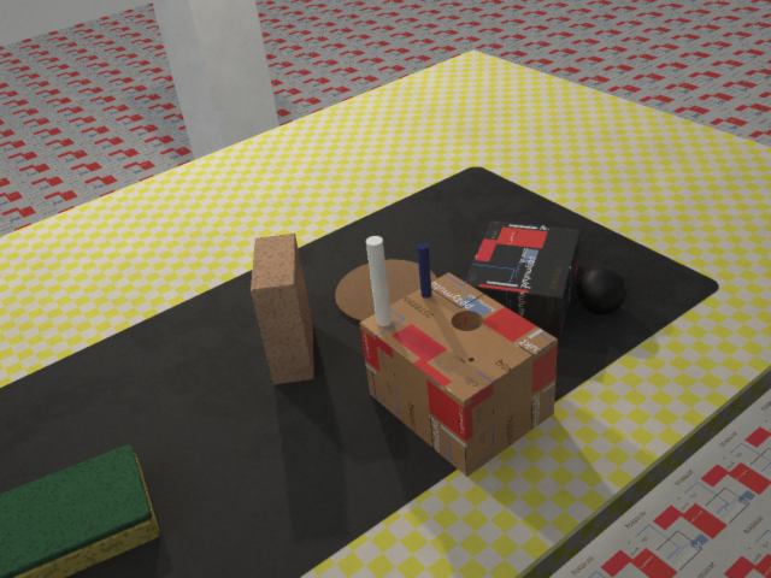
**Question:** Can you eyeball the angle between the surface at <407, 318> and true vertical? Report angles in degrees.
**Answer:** About 90 deg.

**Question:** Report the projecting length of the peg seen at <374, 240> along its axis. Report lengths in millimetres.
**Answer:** About 69 mm.

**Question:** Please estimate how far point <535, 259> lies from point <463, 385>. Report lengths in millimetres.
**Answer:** About 195 mm.

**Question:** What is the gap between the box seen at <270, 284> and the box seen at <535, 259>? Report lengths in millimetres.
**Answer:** About 129 mm.

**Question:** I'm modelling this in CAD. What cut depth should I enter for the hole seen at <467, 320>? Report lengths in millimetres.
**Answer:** About 12 mm.

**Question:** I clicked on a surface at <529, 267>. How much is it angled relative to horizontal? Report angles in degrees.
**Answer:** About 0 deg.

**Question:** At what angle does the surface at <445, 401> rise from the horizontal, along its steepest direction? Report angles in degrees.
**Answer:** About 90 deg.

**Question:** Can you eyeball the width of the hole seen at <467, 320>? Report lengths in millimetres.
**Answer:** About 23 mm.

